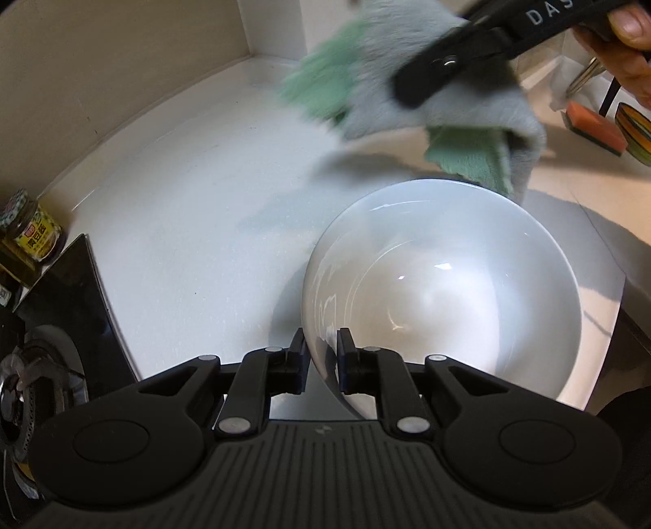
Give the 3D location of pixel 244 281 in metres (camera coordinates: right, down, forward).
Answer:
(-0.087, 0.013, 0.336)

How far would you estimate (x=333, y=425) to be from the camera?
6.2 cm

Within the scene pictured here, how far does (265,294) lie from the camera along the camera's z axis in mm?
325

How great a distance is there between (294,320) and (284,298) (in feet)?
0.10

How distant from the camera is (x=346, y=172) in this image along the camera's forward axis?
416mm

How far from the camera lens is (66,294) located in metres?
0.35

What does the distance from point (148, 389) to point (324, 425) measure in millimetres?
51

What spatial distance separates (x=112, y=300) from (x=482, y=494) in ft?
1.41

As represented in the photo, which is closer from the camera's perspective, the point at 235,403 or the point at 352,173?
the point at 235,403

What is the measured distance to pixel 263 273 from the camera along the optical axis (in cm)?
33.9

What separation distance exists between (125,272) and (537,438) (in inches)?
17.70

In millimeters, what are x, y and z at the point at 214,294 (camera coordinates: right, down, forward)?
(-122, 27, 330)

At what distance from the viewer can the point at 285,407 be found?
0.25 meters

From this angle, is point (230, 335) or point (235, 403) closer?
point (235, 403)

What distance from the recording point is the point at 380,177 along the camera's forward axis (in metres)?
0.41

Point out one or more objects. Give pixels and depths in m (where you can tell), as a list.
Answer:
- bowl [444, 293]: 0.221 m
- white counter [195, 212]: 0.404 m
- jar [31, 236]

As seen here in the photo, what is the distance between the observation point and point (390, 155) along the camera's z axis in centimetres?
42.9

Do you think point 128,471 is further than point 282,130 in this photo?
No
